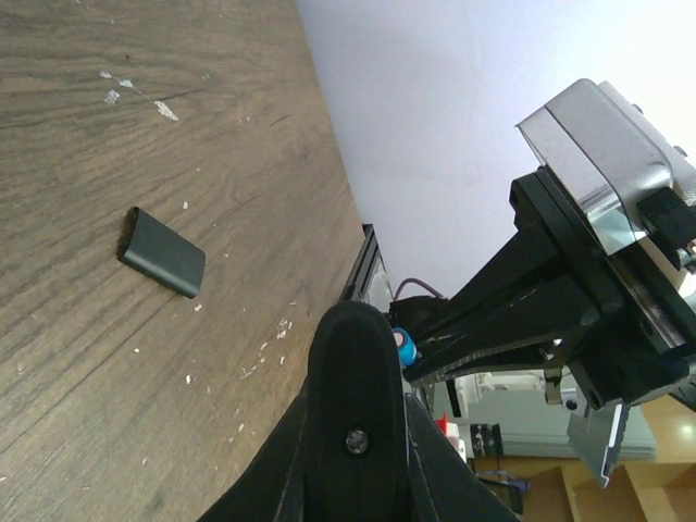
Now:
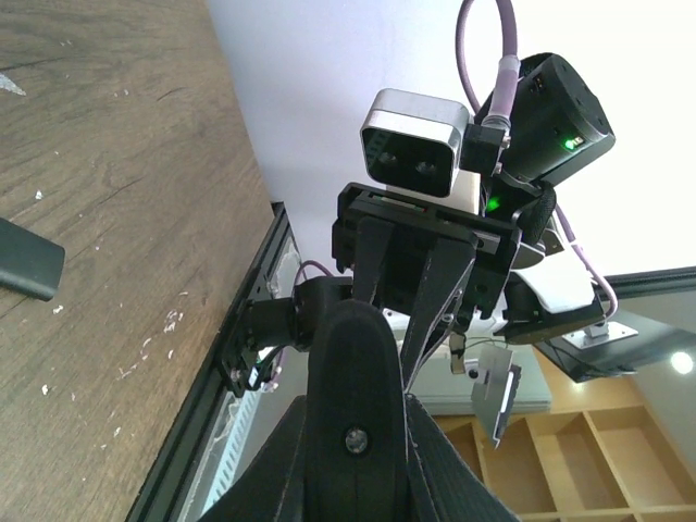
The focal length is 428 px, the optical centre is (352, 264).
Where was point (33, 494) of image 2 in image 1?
[180, 473]
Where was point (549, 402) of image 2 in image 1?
[653, 449]
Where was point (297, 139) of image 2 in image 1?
[387, 162]
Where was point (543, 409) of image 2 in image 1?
[646, 456]
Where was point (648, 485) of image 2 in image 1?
out of view
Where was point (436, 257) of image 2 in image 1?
moved
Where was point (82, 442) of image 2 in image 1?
[214, 432]
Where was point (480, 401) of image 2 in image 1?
[580, 436]
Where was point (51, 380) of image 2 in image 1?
[193, 371]
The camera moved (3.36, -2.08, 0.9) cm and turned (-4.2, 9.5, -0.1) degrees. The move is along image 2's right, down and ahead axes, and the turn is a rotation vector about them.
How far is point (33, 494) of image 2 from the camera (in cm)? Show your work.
In image 1: (180, 473)
Lens distortion: small
Without the rotation = (180, 473) rotated by (4.2, -9.5, 0.1) degrees = (98, 451)
Parallax in x = 98 - 33 = 65 px
Pixels from centre = 98 - 352 = -254 px
Depth = (focal length * move right - pixels from centre * move ahead) / parallax = (428 * 3.36 - (-254) * 0.9) / 65 = (1438.08 - (-228.6)) / 65 = 1666.68 / 65 = 25.6 cm
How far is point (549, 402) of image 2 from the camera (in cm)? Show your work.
In image 1: (653, 449)
Lens distortion: small
Without the rotation = (653, 449) rotated by (4.2, -9.5, 0.1) degrees = (551, 398)
Parallax in y = 398 - 402 = -4 px, too small to triangulate
Depth ≈ 356.4 cm
